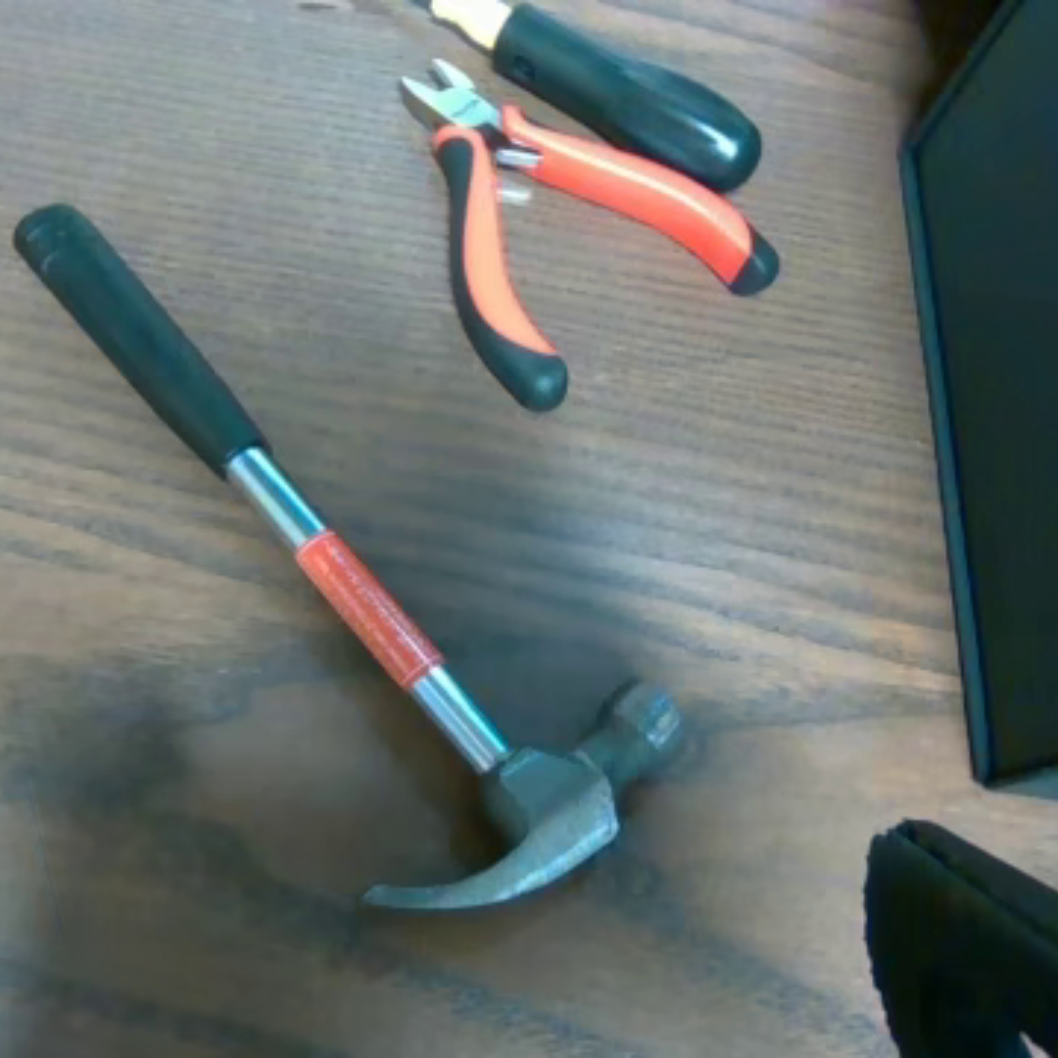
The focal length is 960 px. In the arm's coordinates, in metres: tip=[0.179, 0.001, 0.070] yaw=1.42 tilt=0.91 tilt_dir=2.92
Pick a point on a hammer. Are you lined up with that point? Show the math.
Hammer: at (551, 792)
Spot straight below the gripper: (361, 922)
Offset right in the picture ≈ 0.031 m
Offset up in the picture ≈ 0.021 m
Picture right, in the arm's axes = (cos(yaw), sin(yaw)) = (cos(1.42), sin(1.42)) = (0.150, 0.989)
Picture up, in the arm's axes = (-sin(yaw), cos(yaw)) = (-0.989, 0.150)
Move = offset right × picture right + offset up × picture up = 0.031 × (0.150, 0.989) + 0.021 × (-0.989, 0.150) = (-0.016, 0.034) m
Goal = tip + move = (0.179, 0.001) + (-0.016, 0.034) = (0.163, 0.035) m
Distance to move = √((-0.016)² + 0.034²) = 0.038 m
Lined up (within 0.02 m)? 0.038 ≥ 0.02, so no
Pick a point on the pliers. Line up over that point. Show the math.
Pliers: at (483, 133)
Spot straight below the gripper: (361, 922)
Offset right in the picture ≈ 0.023 m
Offset up in the picture ≈ 0.186 m
Picture right, in the arm's axes = (cos(yaw), sin(yaw)) = (cos(1.42), sin(1.42)) = (0.150, 0.989)
Picture up, in the arm's axes = (-sin(yaw), cos(yaw)) = (-0.989, 0.150)
Move = offset right × picture right + offset up × picture up = 0.023 × (0.150, 0.989) + 0.186 × (-0.989, 0.150) = (-0.181, 0.051) m
Goal = tip + move = (0.179, 0.001) + (-0.181, 0.051) = (-0.002, 0.052) m
Distance to move = √((-0.181)² + 0.051²) = 0.188 m
Lined up before the move (within 0.02 m)? 0.188 ≥ 0.02, so no
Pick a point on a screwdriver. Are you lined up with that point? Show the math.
Screwdriver: at (642, 104)
Spot straight below the gripper: (361, 922)
Offset right in the picture ≈ 0.064 m
Offset up in the picture ≈ 0.195 m
Picture right, in the arm's axes = (cos(yaw), sin(yaw)) = (cos(1.42), sin(1.42)) = (0.150, 0.989)
Picture up, in the arm's axes = (-sin(yaw), cos(yaw)) = (-0.989, 0.150)
Move = offset right × picture right + offset up × picture up = 0.064 × (0.150, 0.989) + 0.195 × (-0.989, 0.150) = (-0.183, 0.093) m
Goal = tip + move = (0.179, 0.001) + (-0.183, 0.093) = (-0.004, 0.094) m
Distance to move = √((-0.183)² + 0.093²) = 0.205 m
Lined up (within 0.02 m)? 0.205 ≥ 0.02, so no
